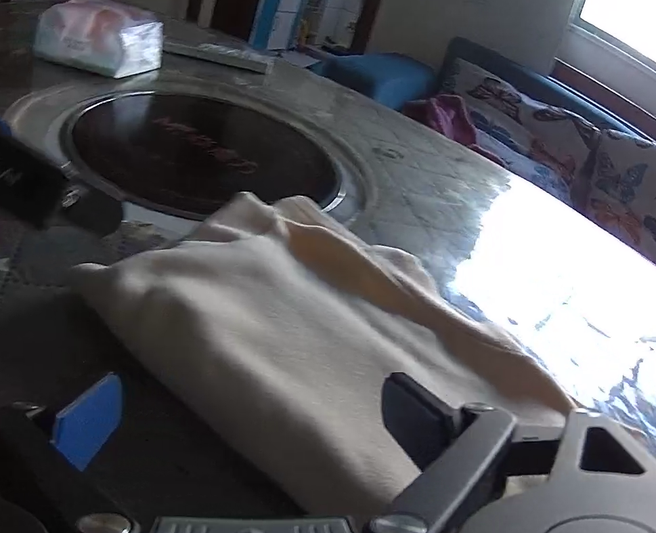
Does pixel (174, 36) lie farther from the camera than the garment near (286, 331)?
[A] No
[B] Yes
B
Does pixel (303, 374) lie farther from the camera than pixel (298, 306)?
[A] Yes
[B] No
B
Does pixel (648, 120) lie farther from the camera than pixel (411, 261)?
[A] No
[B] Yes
B
